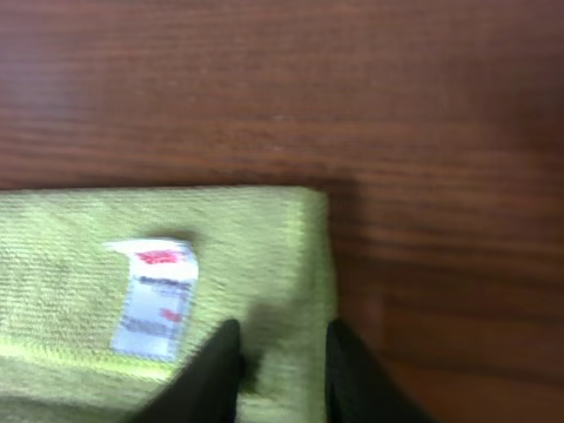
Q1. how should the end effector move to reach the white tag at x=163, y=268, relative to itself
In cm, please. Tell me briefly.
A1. Shift 3.5 cm left, 0.8 cm up and 2.3 cm forward.

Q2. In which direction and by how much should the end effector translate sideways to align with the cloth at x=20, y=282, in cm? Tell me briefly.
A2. 8.8 cm left.

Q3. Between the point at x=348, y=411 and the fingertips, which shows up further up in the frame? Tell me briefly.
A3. The fingertips are further up in the frame.

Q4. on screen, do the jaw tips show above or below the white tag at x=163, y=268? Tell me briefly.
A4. The jaw tips appear below the white tag at x=163, y=268 in the shot.

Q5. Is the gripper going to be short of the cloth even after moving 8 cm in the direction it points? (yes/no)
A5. No.

